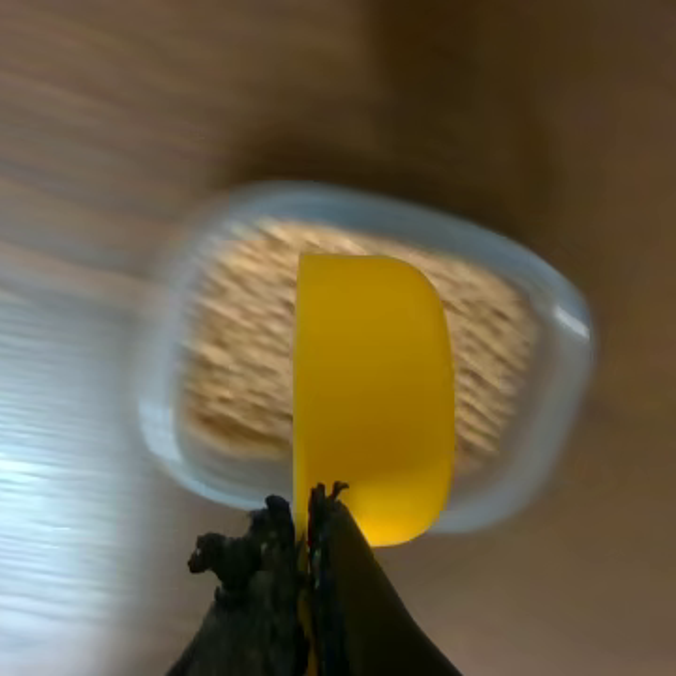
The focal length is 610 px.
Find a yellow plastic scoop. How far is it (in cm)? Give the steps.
Location: (374, 395)
Edges: (293, 400), (453, 400)
Apparent span = 453 − 293 = 160 px
Real span ≈ 3.2 cm
Distance = focal length × real span / apparent span = 610 × 3.2 / 160 = 12.2 cm
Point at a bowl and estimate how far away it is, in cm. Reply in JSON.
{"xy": [228, 479], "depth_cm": 22.8}
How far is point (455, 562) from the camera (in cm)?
34.9
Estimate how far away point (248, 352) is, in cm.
22.9
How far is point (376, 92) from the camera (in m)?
0.26
